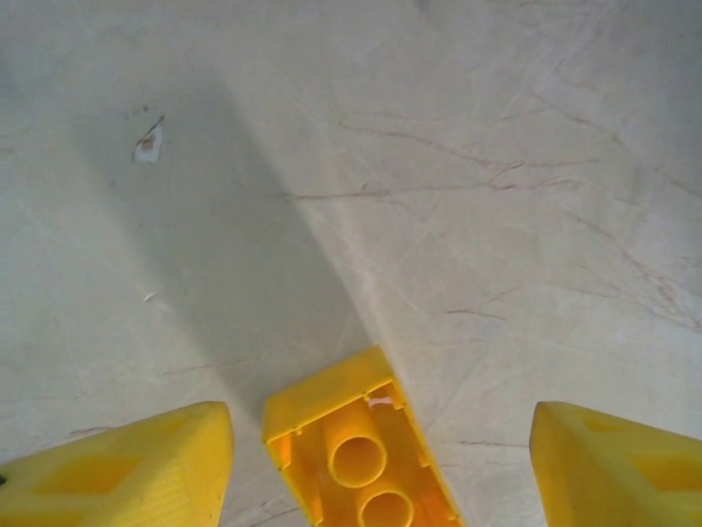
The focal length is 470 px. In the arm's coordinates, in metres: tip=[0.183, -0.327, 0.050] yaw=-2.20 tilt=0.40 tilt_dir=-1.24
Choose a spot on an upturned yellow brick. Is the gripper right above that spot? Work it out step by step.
Upturned yellow brick: pixel (349, 446)
Going straight down, the gripper lands at: (366, 398)
Offset right in the image ≈ -0.004 m
Offset up in the image ≈ -0.012 m
Image right, in the arm's axes = (cos(yaw), sin(yaw)) = (cos(-2.20), sin(-2.20)) = (-0.589, -0.808)
Image up, in the arm's axes = (-sin(yaw), cos(yaw)) = (0.808, -0.589)
Move = offset right * image right + offset up * image up = -0.004 * (-0.589, -0.808) + (-0.012) * (0.808, -0.589) = (-0.007, 0.010) m
Goal = tip + move = (0.183, -0.327) + (-0.007, 0.010) = (0.176, -0.317) m
Distance to move = sqrt((-0.007)^2 + 0.010^2) = 0.012 m
Lined up (within 0.02 m)? 0.012 < 0.02, so yes
